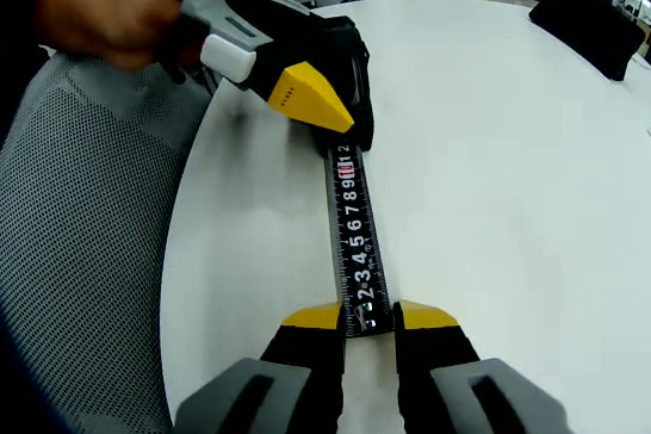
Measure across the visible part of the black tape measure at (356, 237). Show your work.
True size ≈ 2.4 cm
Edges: (332, 242), (376, 234)
Size in the image = √((376 − 332)² + (242 − 234)²) = 45 px
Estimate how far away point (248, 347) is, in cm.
11.4
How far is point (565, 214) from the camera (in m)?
0.140
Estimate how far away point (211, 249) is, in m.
0.151
